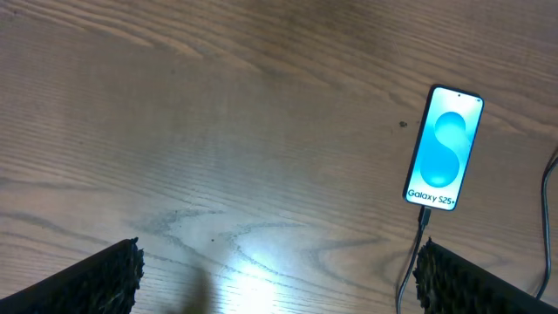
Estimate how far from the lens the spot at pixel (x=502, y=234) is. 40.5 centimetres.
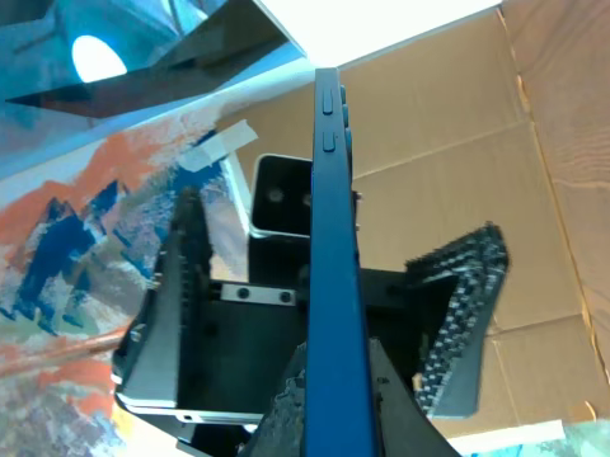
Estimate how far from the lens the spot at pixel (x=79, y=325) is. 105.7 centimetres.
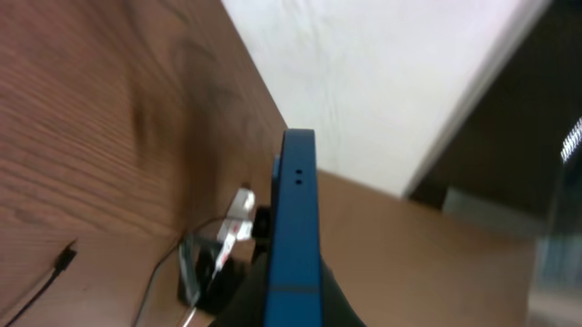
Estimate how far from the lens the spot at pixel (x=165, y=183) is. 45.4 centimetres.
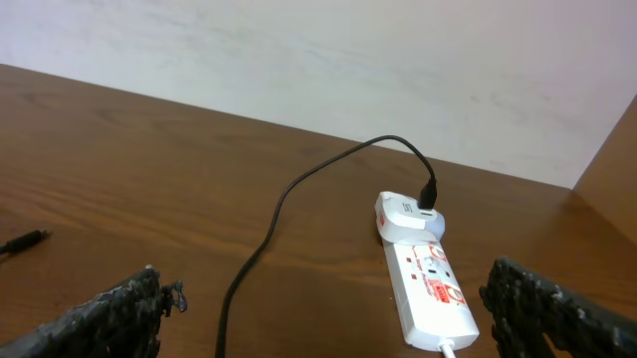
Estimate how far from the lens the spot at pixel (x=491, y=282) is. 8.8 centimetres.
